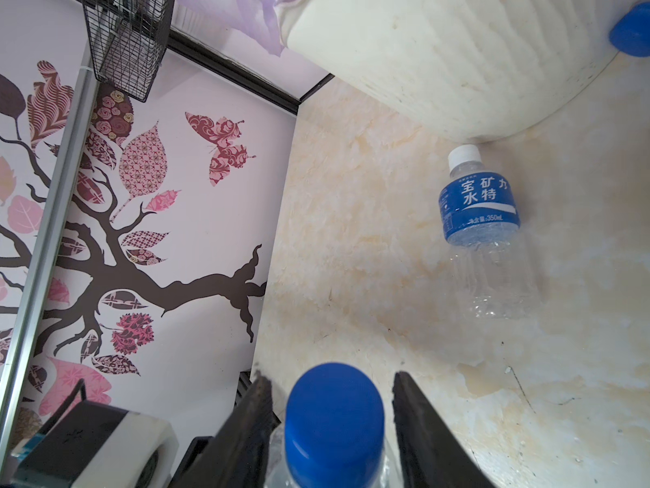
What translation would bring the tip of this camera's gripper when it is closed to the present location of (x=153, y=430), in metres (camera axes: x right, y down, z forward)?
(-0.081, 0.035, 0.037)

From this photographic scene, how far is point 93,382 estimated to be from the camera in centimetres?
60.0

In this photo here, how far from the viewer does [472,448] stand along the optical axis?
0.868 feet

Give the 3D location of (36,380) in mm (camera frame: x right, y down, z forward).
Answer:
(-557, 247, 552)

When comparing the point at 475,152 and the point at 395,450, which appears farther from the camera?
the point at 395,450

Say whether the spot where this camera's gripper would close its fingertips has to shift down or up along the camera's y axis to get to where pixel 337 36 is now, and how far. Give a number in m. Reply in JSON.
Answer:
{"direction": "up", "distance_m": 0.176}

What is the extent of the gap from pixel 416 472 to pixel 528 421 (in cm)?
22.5

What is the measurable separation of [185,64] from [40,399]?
735mm

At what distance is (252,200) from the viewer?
769mm

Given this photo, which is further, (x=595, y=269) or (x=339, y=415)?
(x=595, y=269)

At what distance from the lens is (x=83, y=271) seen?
0.581 metres

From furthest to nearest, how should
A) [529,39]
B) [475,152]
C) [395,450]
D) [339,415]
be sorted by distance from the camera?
[395,450]
[475,152]
[529,39]
[339,415]

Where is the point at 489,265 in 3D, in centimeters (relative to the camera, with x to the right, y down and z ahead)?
(16.7, 2.0, 27.6)

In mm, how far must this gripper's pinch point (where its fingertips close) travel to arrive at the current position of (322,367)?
8

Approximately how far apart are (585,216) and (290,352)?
1.650ft

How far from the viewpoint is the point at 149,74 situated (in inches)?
23.37

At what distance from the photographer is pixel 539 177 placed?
25.0cm

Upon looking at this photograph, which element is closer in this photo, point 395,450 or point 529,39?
point 529,39

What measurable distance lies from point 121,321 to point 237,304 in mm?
250

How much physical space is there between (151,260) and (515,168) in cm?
71.1

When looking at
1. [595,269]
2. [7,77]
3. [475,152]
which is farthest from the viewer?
[7,77]

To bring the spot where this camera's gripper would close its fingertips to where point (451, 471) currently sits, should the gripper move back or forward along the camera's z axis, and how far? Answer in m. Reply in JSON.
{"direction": "back", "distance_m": 0.039}

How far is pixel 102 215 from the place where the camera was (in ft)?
1.943

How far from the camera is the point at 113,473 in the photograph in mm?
115

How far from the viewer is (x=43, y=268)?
524 mm

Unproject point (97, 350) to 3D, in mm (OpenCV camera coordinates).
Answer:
(-481, 210, 600)

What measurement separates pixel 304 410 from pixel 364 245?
361 mm
